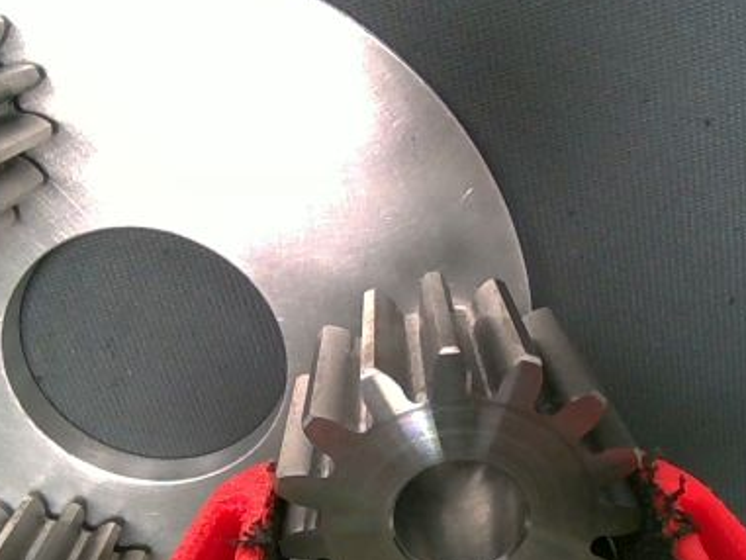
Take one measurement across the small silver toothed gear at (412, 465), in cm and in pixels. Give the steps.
Actual size ≈ 3.9 cm
Edges: (278, 469), (632, 459)
Apparent size = √((632 - 278)² + (469 - 459)²) = 354 px
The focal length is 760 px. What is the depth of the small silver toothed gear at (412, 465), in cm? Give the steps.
Depth = focal length · actual size / apparent size = 760 · 3.9 / 354 = 8.4 cm
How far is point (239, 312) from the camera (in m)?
0.137
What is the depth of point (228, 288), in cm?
13.5
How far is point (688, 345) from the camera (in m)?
0.141
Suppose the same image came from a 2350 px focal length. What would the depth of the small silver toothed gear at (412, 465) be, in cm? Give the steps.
Depth = focal length · actual size / apparent size = 2350 · 3.9 / 354 = 25.9 cm
